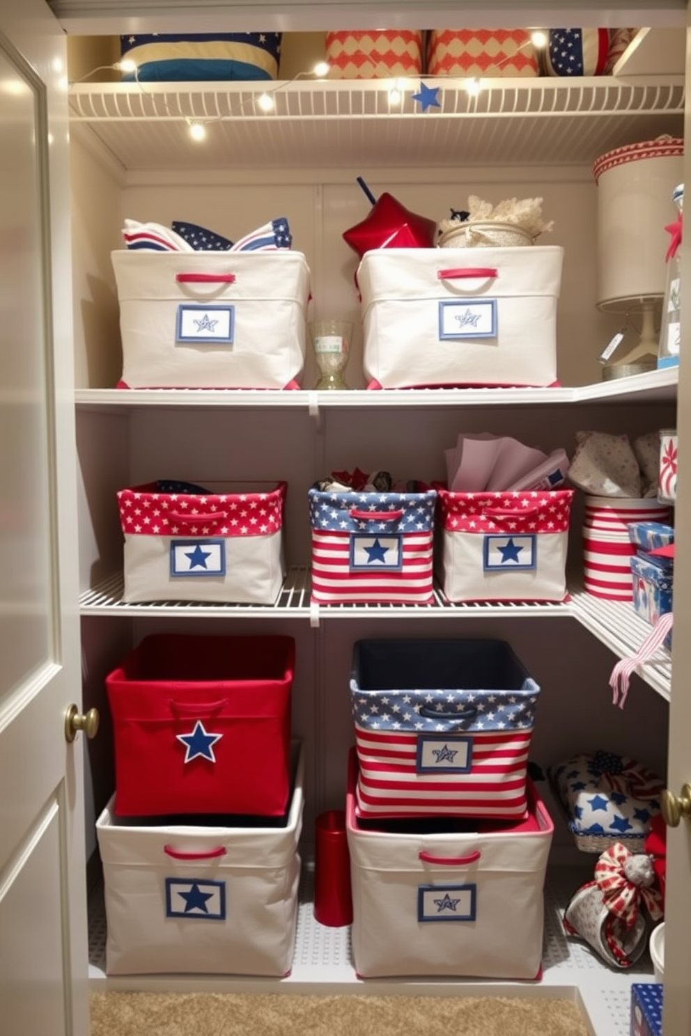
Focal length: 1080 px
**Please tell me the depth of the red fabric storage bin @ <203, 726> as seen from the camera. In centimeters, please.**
roughly 206 cm

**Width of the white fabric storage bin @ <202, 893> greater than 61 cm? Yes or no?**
no

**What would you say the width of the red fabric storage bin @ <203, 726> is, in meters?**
roughly 0.42 m

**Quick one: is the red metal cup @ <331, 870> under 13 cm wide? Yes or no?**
yes

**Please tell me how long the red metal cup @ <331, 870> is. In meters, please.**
roughly 0.24 m

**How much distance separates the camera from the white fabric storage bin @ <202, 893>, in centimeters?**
roughly 205 cm

